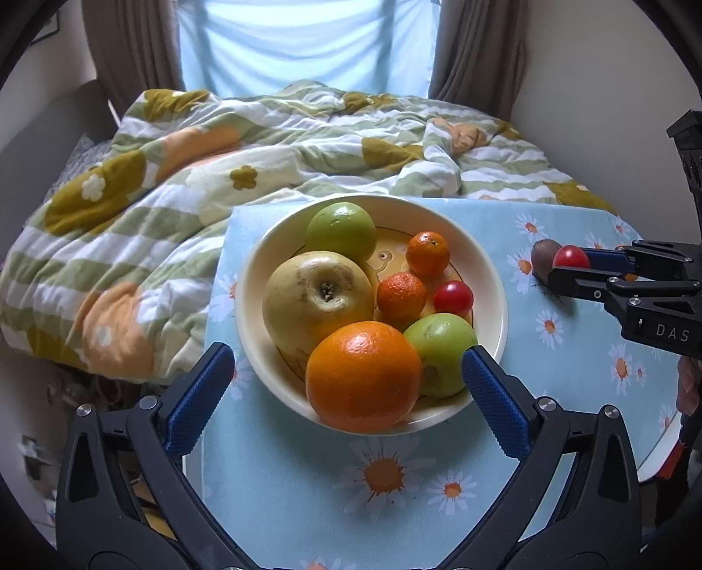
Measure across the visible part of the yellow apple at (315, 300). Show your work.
Physical size ~ 6.8 cm
Edge pixels: (271, 338), (357, 265)
Apparent size = sqrt((357 - 271)**2 + (338 - 265)**2) = 113 px
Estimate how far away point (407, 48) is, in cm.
104.7
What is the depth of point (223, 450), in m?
0.138
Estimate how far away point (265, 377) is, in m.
0.143
